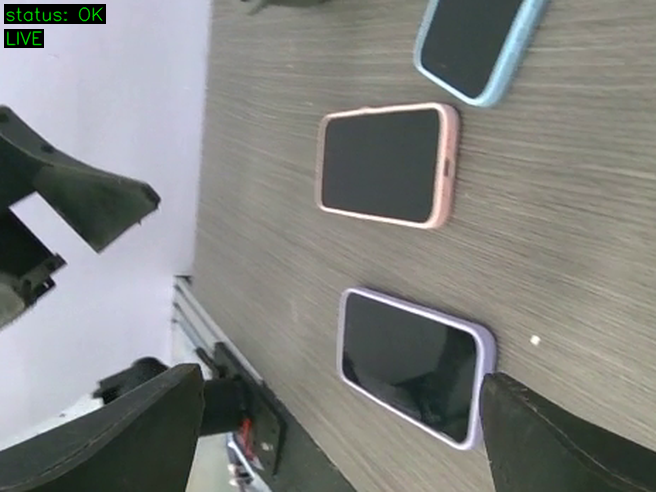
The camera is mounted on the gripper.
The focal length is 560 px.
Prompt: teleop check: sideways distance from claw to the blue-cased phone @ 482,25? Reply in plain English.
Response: Just about 73 millimeters right.

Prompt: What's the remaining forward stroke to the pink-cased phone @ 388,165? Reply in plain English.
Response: 232 millimeters or so.

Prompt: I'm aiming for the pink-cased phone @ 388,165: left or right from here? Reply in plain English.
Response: Hmm, right.

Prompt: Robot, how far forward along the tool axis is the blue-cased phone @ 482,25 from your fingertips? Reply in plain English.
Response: Still 226 millimeters.

